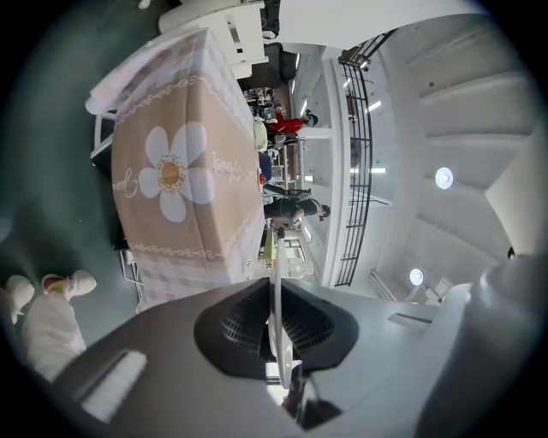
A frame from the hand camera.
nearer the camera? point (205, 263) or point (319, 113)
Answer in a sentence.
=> Point (205, 263) is nearer.
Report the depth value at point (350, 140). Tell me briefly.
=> Somewhere near 9.4 ft.
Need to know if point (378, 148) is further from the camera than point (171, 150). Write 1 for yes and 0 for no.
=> 1
